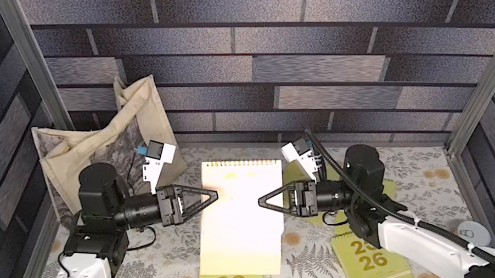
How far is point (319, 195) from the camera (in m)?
0.722
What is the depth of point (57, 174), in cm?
83.8
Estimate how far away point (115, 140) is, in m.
0.915
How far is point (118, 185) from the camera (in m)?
0.628
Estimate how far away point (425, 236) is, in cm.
58.6
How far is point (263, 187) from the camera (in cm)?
74.6
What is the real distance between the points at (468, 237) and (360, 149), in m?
0.477
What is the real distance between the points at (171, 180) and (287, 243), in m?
0.383
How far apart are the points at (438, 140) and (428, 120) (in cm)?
9.7
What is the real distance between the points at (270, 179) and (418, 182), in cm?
61.4
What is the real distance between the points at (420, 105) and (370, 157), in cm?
60.3
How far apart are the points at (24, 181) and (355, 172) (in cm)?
82.0
